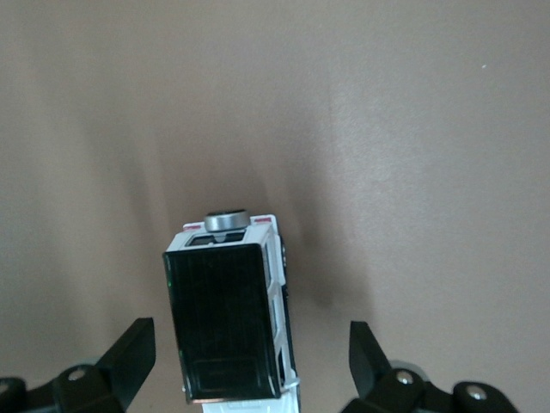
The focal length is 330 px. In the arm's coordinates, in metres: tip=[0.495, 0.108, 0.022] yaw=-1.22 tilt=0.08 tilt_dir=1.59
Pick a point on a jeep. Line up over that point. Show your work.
Jeep: pixel (230, 314)
Where the gripper would land: (255, 329)
Error right in the picture ≈ -0.006 m
Error up in the picture ≈ 0.019 m
Picture right, in the arm's axes = (cos(yaw), sin(yaw)) = (cos(-1.22), sin(-1.22)) = (0.344, -0.939)
Picture up, in the arm's axes = (-sin(yaw), cos(yaw)) = (0.939, 0.344)
Move = error right * picture right + error up * picture up = -0.006 * (0.344, -0.939) + 0.019 * (0.939, 0.344) = (0.016, 0.012) m
Target = tip + move = (0.495, 0.108) + (0.016, 0.012) = (0.511, 0.120) m
Length of the move = sqrt(0.016^2 + 0.012^2) = 0.02000 m
Lined up before the move (within 0.02 m)? 0.02000 >= 0.02, so no
